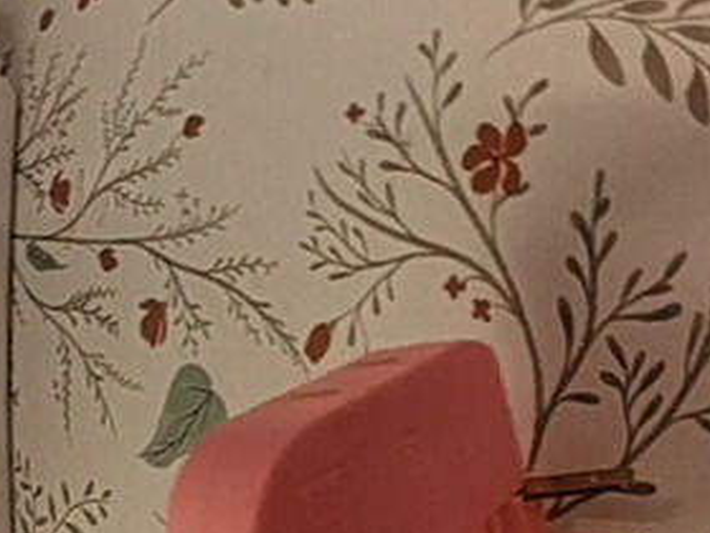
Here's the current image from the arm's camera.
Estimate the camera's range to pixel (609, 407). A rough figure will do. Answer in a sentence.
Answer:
It's roughly 129 millimeters from the lens.
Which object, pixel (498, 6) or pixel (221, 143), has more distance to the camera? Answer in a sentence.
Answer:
It would be pixel (221, 143).
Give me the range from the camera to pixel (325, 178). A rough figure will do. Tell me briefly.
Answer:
168 millimeters from the camera.
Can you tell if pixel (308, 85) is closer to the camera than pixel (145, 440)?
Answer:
Yes.
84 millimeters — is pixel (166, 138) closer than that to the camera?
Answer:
No.
